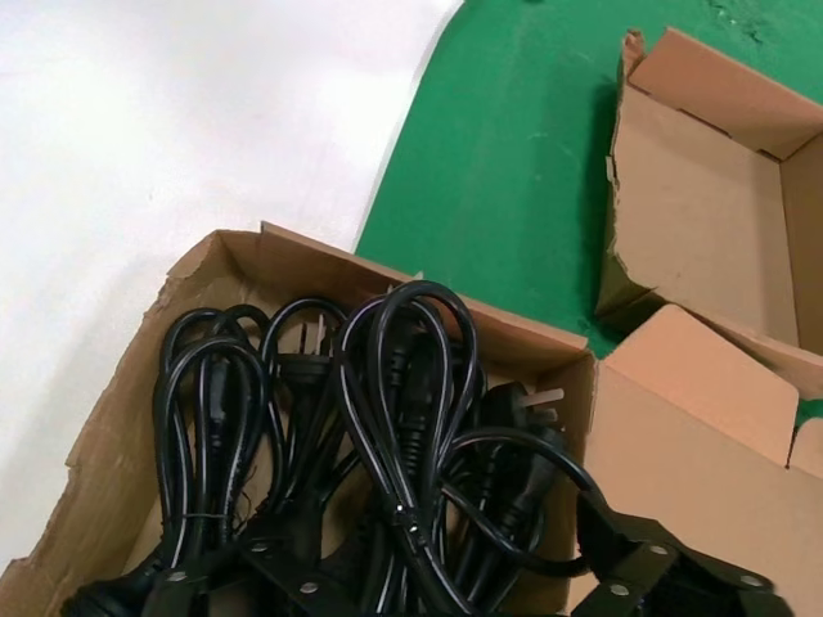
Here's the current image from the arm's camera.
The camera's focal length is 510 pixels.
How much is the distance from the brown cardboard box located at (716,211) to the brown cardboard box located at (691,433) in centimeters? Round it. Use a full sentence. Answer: The 3D distance between the brown cardboard box located at (716,211) and the brown cardboard box located at (691,433) comes to 22cm.
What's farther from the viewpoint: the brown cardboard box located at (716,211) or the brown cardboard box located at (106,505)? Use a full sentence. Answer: Of the brown cardboard box located at (716,211) and the brown cardboard box located at (106,505), the one farther from the camera is the brown cardboard box located at (716,211).
